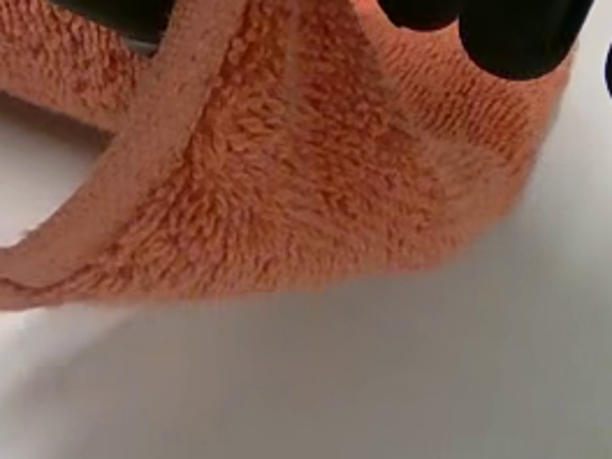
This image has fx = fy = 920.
Q1. is the point at 237,448 nearer to camera compared to the point at 318,307
A1. Yes.

Q2. Can you tell how far the point at 346,360 is from the camera, in centimetres?
A2. 16.1 centimeters.

Q3. Guess how far the point at 573,93 is from the lens. (Unit: centimetres)
A3. 24.4 centimeters.

Q4. What's the camera depth reading for the point at 504,432, in centimetres?
A4. 15.8 centimeters.

Q5. Compute the norm of the vector from the point at 237,448 to the point at 318,307. (Unit: centimetres)
A5. 3.3 centimeters.

Q6. For this image, determine the depth of the point at 96,453. (Unit: centimetres)
A6. 13.9 centimeters.

Q7. How far does the point at 49,22 lie from the point of view of this shot, in centimetres?
A7. 14.9 centimeters.

Q8. Please give distance of the point at 49,22 from the point at 96,453. (Unit: centimetres)
A8. 6.7 centimeters.

